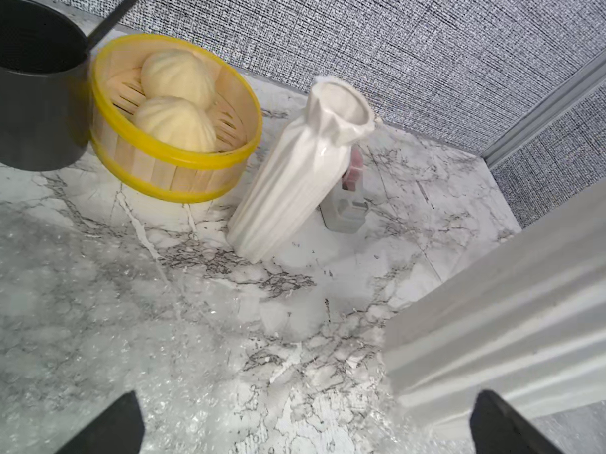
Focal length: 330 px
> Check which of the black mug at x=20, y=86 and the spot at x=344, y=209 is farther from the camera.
spot at x=344, y=209
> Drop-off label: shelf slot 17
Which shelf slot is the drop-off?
Slot 17
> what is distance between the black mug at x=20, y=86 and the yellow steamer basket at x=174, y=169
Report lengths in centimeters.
11.5
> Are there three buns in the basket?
No, there are two buns in the basket.
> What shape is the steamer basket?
The steamer basket is round.
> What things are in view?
Dark cup, steamer basket, buns, white ribbed vases, small grey object, gripper tips
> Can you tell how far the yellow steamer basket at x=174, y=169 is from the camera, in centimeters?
29.6
